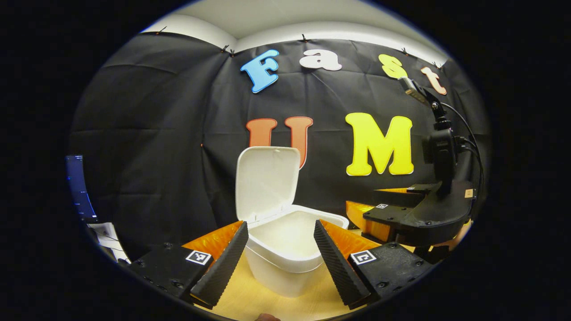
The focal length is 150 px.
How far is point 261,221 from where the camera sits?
0.981 feet

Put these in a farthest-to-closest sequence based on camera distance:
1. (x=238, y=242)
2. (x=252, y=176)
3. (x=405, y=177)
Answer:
1. (x=405, y=177)
2. (x=252, y=176)
3. (x=238, y=242)

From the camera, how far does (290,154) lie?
342 mm

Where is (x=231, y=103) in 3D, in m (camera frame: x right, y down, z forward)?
(-0.277, -0.351, 0.646)

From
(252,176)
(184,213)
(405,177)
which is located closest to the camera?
(252,176)

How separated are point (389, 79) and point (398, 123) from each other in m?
0.282

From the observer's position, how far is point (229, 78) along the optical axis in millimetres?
651

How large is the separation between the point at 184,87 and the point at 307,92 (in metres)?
0.613

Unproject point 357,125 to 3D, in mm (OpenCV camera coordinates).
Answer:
(299, -172, 508)

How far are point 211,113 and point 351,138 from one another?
687 mm

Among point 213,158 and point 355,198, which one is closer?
point 355,198

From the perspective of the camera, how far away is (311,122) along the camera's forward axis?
1.891 feet

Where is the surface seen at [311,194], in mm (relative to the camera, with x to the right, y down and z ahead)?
(113, 151, 581)

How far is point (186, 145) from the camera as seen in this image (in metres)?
0.553

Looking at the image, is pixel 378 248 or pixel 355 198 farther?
pixel 355 198

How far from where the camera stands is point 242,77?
66.2 centimetres

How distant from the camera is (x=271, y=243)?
1.098 ft

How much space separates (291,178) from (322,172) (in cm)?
23.1

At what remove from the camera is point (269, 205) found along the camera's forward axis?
32.9cm

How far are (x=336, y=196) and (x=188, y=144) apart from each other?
28.50 inches

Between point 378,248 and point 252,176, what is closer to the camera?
point 378,248

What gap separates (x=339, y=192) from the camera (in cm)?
54.6

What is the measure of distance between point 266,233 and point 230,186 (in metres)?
0.427
